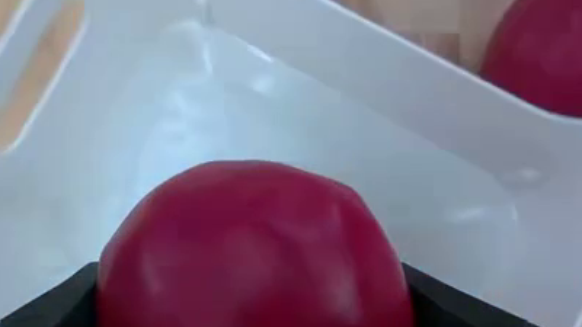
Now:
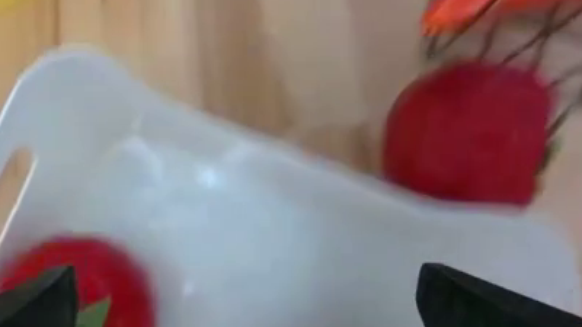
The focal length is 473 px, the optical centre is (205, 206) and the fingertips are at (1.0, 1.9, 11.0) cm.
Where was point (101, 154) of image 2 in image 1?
[155, 35]
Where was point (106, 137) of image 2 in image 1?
[167, 14]
